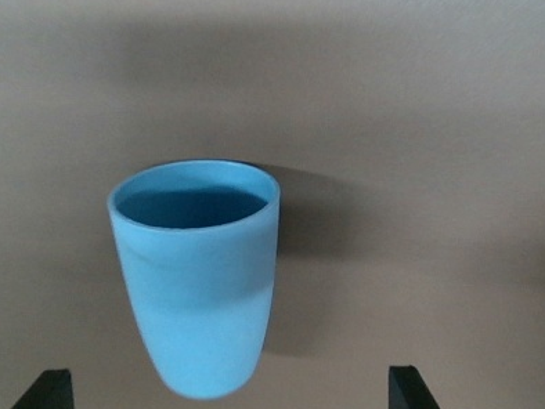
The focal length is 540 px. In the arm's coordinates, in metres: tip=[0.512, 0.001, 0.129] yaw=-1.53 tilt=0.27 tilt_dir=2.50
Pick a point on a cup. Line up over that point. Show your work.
Cup: at (198, 271)
Where the gripper would land: (277, 247)
Gap right in the image ≈ -0.030 m
Gap up in the image ≈ 0.000 m
Image right, in the arm's axes = (cos(yaw), sin(yaw)) = (cos(-1.53), sin(-1.53)) = (0.041, -0.999)
Image up, in the arm's axes = (-sin(yaw), cos(yaw)) = (0.999, 0.041)
Move = gap right * image right + gap up * image up = -0.030 * (0.041, -0.999) + 0.000 * (0.999, 0.041) = (-0.001, 0.030) m
New position = tip + move = (0.512, 0.001) + (-0.001, 0.030) = (0.511, 0.031) m
Length of the move = sqrt((-0.001)^2 + 0.030^2) = 0.030 m
Lined up before moving (within 0.02 m)? 0.030 >= 0.02, so no
